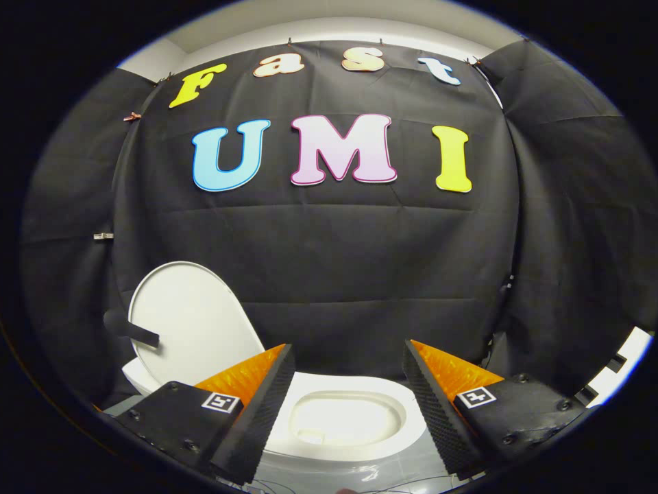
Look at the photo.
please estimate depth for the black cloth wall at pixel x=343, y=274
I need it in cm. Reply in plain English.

Depth: 74.5 centimeters.

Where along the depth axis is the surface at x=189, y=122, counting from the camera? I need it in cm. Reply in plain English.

Somewhere near 68.0 centimeters.

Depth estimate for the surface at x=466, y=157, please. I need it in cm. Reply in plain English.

It's roughly 69.4 centimeters from the lens.

